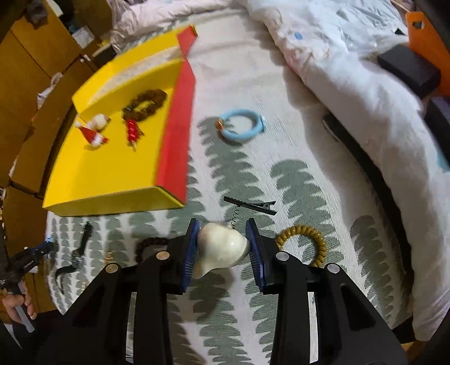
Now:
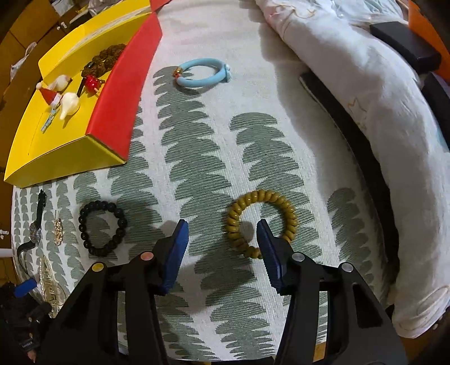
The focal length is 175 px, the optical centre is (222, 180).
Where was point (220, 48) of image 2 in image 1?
[252, 97]
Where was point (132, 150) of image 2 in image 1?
[189, 196]
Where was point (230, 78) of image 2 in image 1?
[266, 129]
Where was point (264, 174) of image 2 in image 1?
[300, 212]
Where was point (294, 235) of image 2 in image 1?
[324, 258]
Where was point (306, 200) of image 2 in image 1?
[332, 229]
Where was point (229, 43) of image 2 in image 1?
[259, 91]
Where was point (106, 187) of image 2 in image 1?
[165, 226]
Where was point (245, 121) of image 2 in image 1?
[282, 168]
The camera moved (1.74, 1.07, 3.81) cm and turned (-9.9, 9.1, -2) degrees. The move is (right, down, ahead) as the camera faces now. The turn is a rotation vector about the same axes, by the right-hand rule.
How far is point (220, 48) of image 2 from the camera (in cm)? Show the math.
Match in image 1: (252, 97)
Lens distortion: too large to triangulate
Depth ≈ 18.6 cm
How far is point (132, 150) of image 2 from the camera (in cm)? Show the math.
Match in image 1: (189, 196)
Lens distortion: too large to triangulate
Depth ≈ 15.0 cm
